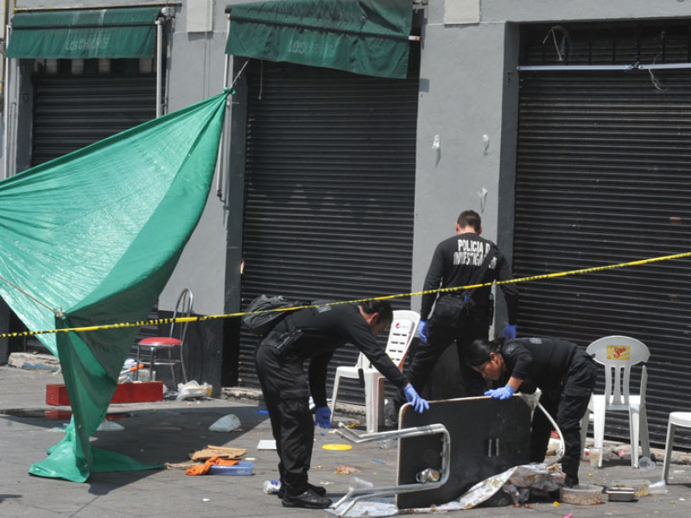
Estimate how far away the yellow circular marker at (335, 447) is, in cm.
2048.4
